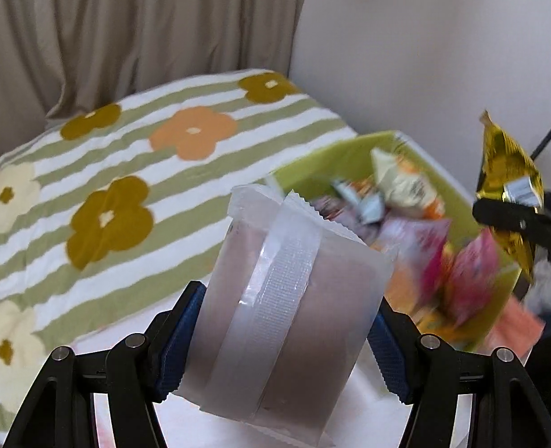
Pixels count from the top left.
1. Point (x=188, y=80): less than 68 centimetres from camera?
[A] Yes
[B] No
B
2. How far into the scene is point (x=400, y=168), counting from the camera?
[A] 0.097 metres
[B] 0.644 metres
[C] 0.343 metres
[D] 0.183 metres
C
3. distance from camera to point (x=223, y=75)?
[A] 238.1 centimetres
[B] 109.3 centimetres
B
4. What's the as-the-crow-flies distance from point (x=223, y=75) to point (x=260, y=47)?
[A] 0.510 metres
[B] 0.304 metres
B
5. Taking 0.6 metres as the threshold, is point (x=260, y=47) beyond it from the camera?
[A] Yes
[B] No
A
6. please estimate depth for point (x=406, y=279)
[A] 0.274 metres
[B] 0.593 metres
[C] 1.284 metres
A
